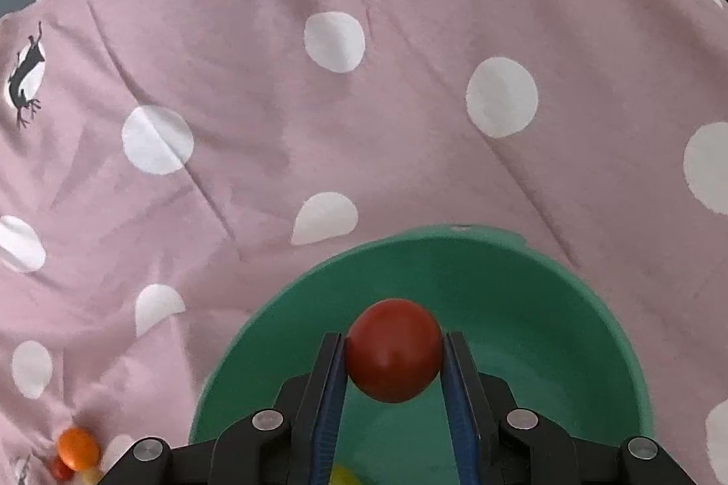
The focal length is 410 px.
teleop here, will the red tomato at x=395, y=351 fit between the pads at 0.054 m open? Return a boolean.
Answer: true
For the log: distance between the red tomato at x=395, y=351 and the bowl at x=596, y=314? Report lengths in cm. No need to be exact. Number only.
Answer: 9
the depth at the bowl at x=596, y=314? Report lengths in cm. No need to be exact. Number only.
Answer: 14
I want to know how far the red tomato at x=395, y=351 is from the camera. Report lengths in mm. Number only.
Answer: 107
